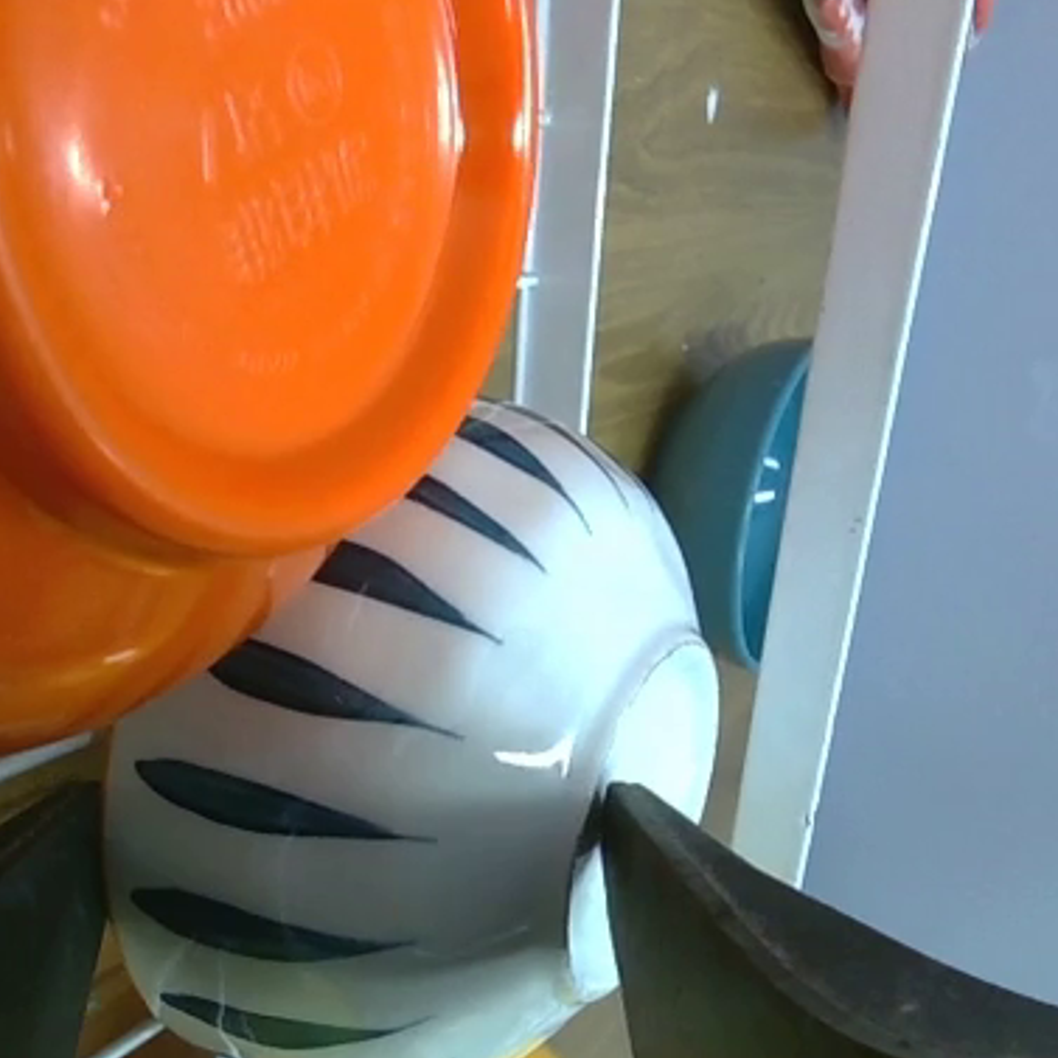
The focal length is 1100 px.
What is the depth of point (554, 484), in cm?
14.0
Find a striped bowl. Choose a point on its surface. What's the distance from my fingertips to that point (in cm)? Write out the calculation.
Where the fingertips would meet: at (353, 808), depth ≈ 14.9 cm
Striped bowl: at (357, 874), depth ≈ 12.4 cm
Forward = object depth − fingertip depth = 12.4 − 14.9 = -2.5 cm
Right of the fingertips ≈ 0.2 cm
Down from the fingertips ≈ 0.4 cm
Total distance = √(forward² + right² + down²) = √((-2.5)² + 0.2² + 0.4²) = 2.5 cm
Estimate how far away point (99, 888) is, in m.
0.140
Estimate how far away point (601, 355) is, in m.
0.327
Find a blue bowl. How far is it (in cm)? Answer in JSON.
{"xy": [719, 472], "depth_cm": 34.1}
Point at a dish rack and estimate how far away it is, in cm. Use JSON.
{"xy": [902, 108], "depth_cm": 16.0}
